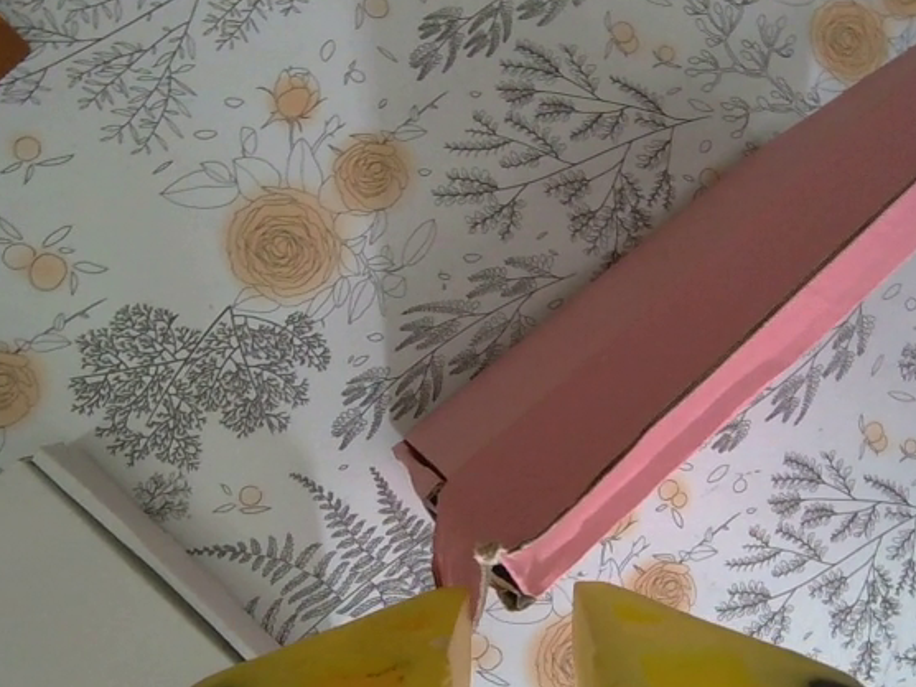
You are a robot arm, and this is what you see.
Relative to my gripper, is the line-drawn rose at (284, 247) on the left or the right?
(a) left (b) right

a

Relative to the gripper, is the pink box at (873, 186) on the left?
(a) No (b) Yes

a

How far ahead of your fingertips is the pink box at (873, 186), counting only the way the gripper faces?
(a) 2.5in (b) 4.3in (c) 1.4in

a

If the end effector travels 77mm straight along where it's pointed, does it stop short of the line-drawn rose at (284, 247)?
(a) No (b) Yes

b

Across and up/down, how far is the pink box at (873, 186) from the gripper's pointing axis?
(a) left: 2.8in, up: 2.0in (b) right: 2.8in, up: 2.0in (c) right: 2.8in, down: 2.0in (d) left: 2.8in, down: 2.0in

b

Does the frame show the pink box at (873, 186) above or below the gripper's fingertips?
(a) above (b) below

a

